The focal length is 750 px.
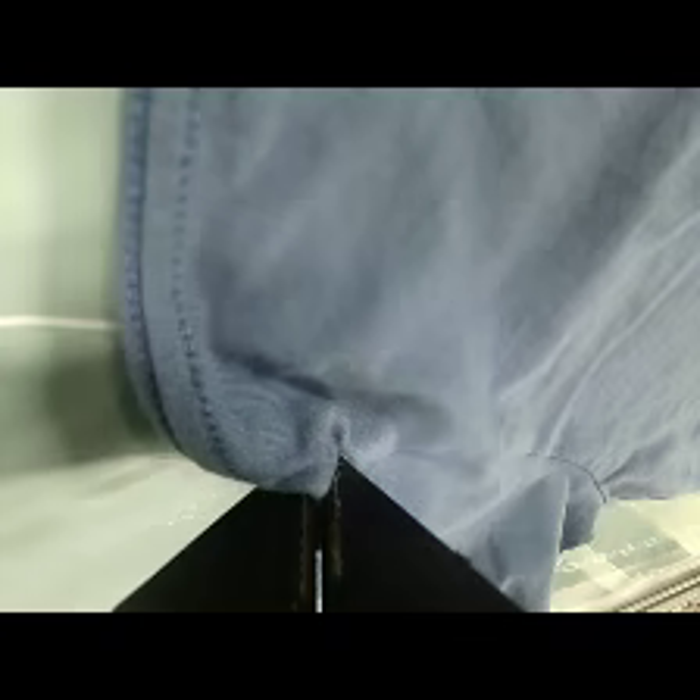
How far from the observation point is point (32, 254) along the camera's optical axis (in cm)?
10.2

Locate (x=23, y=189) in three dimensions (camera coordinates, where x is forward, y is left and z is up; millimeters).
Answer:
(96, 39, 22)

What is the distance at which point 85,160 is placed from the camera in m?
0.097

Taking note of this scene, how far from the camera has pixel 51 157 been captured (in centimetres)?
9.5

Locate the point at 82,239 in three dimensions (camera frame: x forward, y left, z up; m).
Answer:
(0.103, 0.033, 0.017)

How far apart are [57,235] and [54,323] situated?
1.4 centimetres

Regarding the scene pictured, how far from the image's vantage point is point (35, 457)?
0.123m

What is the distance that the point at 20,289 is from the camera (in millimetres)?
104

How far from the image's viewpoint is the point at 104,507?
136mm

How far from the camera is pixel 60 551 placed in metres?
0.140

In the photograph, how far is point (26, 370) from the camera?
0.112 meters

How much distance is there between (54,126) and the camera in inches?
3.67

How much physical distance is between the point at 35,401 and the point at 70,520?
0.030 m

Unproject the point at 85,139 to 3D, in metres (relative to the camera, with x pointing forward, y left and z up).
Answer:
(0.095, 0.031, 0.028)

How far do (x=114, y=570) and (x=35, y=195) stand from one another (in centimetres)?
8.3
